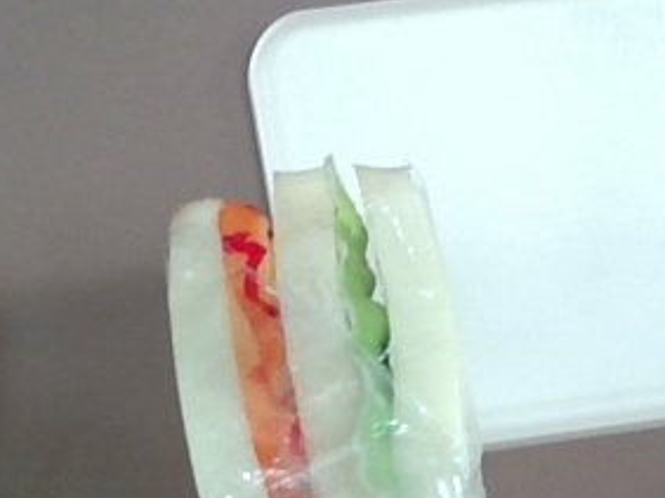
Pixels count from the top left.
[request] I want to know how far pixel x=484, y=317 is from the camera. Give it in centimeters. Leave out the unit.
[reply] 54.8
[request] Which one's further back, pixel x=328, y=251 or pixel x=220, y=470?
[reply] pixel x=328, y=251
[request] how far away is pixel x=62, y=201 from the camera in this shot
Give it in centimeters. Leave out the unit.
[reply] 54.9
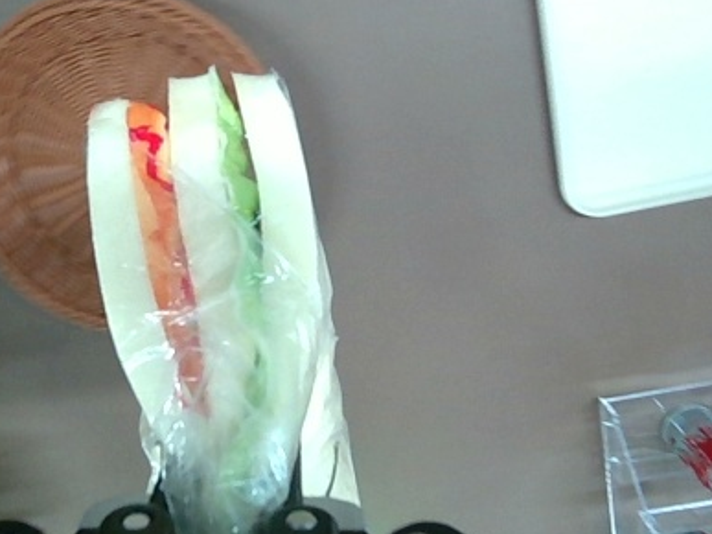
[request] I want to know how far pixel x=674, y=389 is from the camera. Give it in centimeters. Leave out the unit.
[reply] 72.6
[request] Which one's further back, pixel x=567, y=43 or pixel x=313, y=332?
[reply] pixel x=567, y=43
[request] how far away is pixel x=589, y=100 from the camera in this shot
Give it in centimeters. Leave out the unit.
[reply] 62.5
